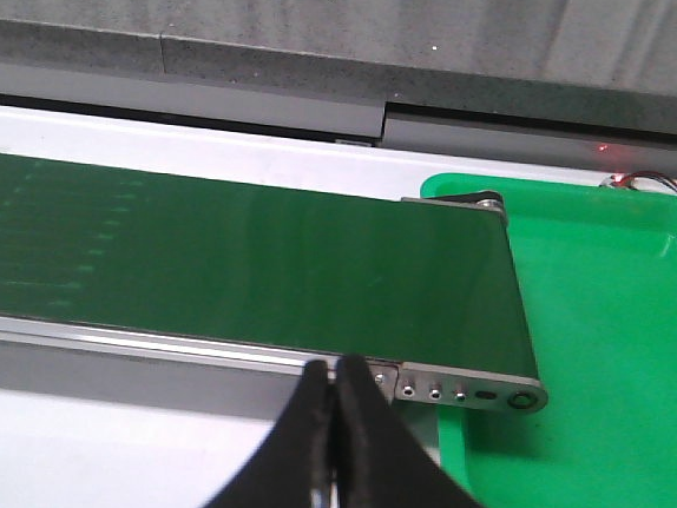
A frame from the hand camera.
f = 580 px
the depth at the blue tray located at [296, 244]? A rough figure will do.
This image doesn't seem to have a blue tray in it.
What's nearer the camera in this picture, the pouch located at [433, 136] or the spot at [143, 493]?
I can't tell, because I don't see any pouch.
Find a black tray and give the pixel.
I can't tell, because I don't see any black tray.
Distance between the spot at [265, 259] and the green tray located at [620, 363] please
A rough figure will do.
10 inches.
